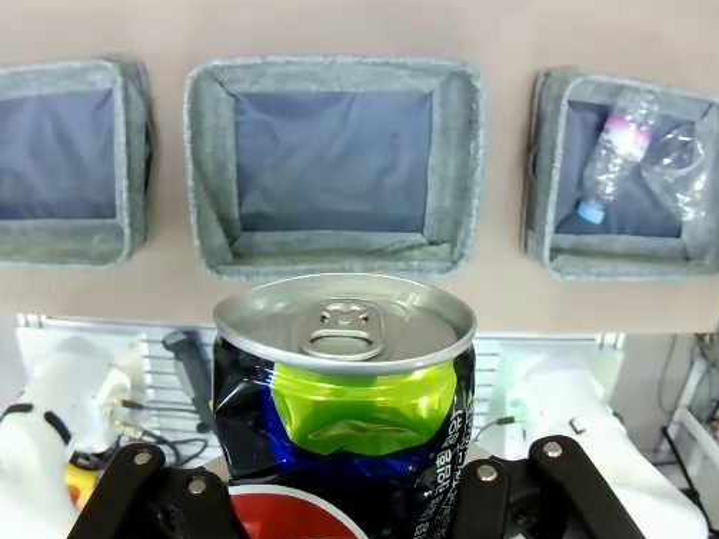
What's the depth of pixel (x=170, y=15) in this frame? No need to be exact. Tell me briefly.

About 494 millimeters.

Could you estimate how far pixel (x=52, y=146) is from the camera? No need to be exact. Answer in a sentence.

It's about 531 millimeters away.

Find the depth of pixel (x=511, y=513). No need to be exact. Tell me briefly.

Looks like 107 millimeters.

How much distance separates the camera from pixel (x=82, y=248)? No need to be exact. Answer in a sentence.

Its depth is about 561 millimeters.

Find the depth of pixel (x=692, y=240). No need to be exact. Tell me briefly.

Depth: 601 millimeters.

camera to pixel (x=135, y=25) distance pls
No need to be exact. Tell me briefly.

Around 494 millimeters.

Camera distance of pixel (x=199, y=186)? No need to be exact. Answer in a sentence.

Pixel (x=199, y=186) sits about 505 millimeters away.

